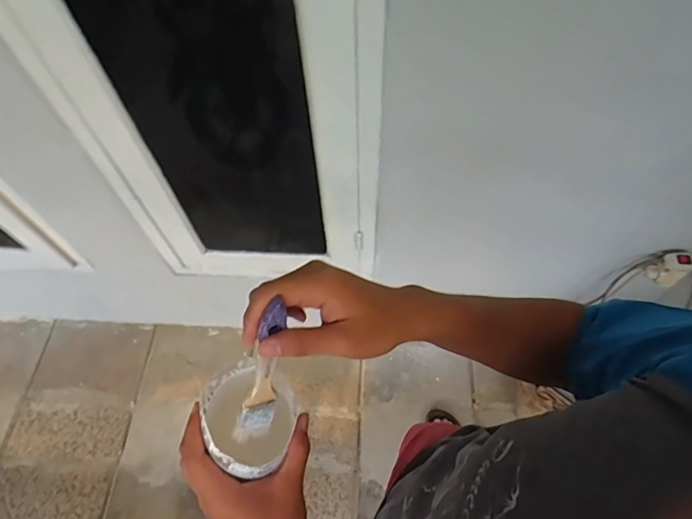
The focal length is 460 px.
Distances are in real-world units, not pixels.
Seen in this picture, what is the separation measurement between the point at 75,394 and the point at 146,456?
0.391 meters

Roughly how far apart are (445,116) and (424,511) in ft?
2.628

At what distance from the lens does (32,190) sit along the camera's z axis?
1.124 metres

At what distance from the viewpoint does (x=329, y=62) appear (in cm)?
76.9

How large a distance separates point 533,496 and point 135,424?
1.674 metres

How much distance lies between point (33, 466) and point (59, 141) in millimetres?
1276

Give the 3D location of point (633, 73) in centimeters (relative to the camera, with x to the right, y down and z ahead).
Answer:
(44.0, -28.5, 70.6)

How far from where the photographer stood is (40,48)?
76.1 cm

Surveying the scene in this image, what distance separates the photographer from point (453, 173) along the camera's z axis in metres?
1.153

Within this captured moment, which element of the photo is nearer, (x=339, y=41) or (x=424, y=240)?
(x=339, y=41)

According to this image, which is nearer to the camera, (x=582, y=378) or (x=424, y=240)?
(x=582, y=378)

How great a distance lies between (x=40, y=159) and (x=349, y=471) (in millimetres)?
1281

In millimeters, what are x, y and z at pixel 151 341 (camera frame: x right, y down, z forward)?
(-766, 323, 1816)

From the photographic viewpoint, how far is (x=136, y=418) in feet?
5.445

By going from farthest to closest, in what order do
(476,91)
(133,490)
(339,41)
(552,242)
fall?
(133,490)
(552,242)
(476,91)
(339,41)

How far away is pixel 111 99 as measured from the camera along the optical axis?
85.9 cm

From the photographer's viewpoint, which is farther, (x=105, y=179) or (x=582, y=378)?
(x=105, y=179)

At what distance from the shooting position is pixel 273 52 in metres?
2.029

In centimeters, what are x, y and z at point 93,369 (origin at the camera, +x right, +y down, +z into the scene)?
(-98.0, 42.7, 179.2)

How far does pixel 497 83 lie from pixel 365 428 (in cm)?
123.4

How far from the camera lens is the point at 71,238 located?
1312 mm

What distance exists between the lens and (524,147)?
96.5 centimetres

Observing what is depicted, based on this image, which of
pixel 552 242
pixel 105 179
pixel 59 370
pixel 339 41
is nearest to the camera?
pixel 339 41
